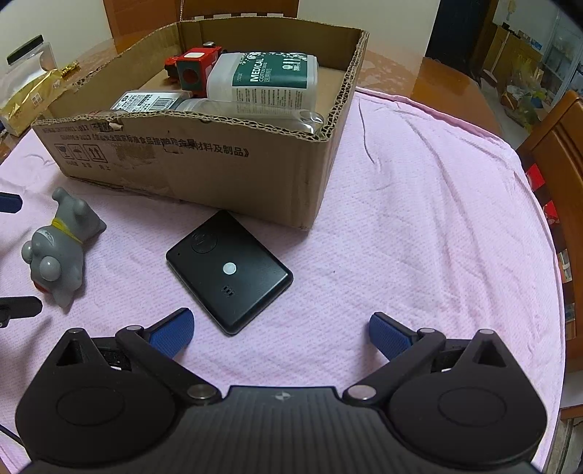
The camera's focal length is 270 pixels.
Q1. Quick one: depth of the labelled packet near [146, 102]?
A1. The z-distance from the camera to the labelled packet near [146, 102] is 21.0 centimetres.

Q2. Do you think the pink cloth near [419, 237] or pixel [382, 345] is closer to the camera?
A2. Out of the pink cloth near [419, 237] and pixel [382, 345], closest to the camera is pixel [382, 345].

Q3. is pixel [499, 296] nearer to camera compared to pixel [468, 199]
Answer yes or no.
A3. yes

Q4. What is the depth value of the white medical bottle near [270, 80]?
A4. From the lens, the white medical bottle near [270, 80] is about 16.9 centimetres away.

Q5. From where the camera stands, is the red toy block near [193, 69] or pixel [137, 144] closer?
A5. In the comparison between the red toy block near [193, 69] and pixel [137, 144], the closer to the camera is pixel [137, 144].

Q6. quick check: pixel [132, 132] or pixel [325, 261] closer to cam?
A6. The nearer to the camera, of pixel [132, 132] and pixel [325, 261], is pixel [132, 132].

